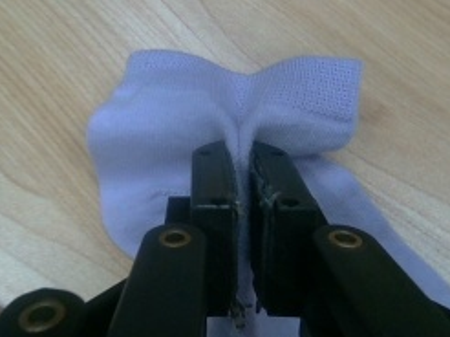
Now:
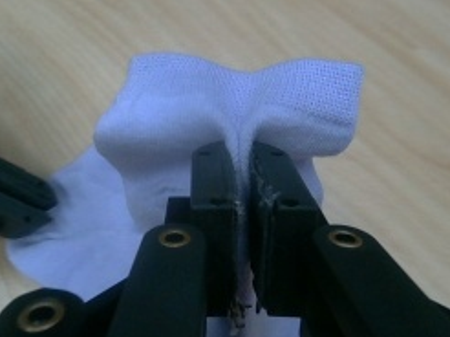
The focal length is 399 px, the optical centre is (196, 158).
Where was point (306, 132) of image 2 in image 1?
moved
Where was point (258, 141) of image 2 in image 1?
moved
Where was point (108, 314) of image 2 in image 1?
on the gripper
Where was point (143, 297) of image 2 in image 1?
on the gripper
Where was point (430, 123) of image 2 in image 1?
[345, 39]
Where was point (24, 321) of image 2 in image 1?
on the gripper
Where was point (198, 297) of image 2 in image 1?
on the gripper
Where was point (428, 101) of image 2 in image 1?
out of view
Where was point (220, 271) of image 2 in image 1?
on the gripper
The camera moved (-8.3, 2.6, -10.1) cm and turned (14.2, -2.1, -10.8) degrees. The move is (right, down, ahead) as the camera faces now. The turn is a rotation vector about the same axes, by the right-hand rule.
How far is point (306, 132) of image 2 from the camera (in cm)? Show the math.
In image 1: it moved, so can't triangulate
Depth by eye ≈ 9.7 cm
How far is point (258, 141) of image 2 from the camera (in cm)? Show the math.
In image 1: it moved, so can't triangulate
Depth by eye ≈ 10.0 cm
